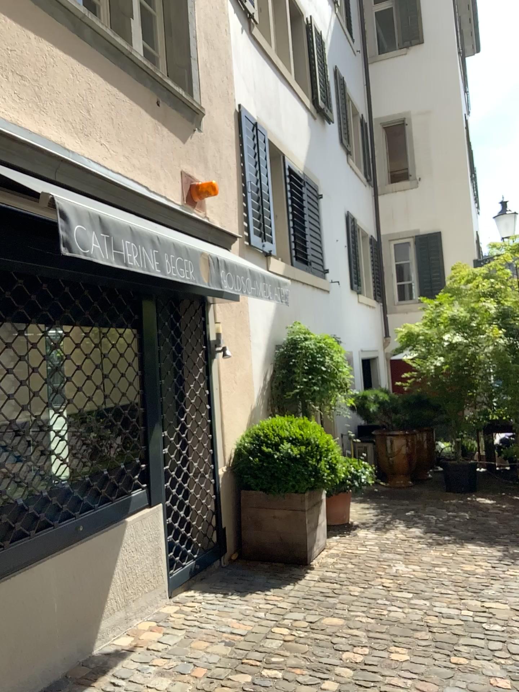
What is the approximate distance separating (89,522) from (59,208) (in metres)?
1.81

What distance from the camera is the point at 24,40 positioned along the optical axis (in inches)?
112

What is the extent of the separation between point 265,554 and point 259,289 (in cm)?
227

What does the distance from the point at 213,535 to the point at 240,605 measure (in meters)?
1.01

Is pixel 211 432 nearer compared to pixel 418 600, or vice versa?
pixel 418 600

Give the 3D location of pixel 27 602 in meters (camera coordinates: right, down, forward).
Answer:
(-1.08, 1.20, 2.67)

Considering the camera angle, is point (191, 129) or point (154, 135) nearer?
point (154, 135)

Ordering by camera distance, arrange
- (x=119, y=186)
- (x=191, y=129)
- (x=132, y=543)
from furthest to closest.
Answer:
(x=191, y=129)
(x=132, y=543)
(x=119, y=186)

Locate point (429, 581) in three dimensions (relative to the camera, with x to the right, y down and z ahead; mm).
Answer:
(1186, 1662, 4039)

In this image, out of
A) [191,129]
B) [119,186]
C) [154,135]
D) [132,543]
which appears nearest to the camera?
[119,186]

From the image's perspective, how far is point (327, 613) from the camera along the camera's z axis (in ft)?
11.7

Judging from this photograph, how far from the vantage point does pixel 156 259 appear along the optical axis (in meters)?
2.65

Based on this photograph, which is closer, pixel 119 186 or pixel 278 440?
pixel 119 186

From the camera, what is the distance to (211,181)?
4672 millimetres

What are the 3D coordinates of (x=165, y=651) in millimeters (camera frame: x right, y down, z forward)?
(-507, 1628, 3053)

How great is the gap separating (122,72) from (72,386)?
202cm

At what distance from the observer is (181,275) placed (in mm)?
2891

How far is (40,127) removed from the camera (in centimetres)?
294

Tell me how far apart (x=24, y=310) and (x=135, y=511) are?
145 cm

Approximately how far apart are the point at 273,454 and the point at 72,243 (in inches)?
115

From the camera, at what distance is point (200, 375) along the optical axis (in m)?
4.62

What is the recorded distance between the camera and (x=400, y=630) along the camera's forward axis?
326 centimetres

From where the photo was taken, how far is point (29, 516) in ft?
8.98
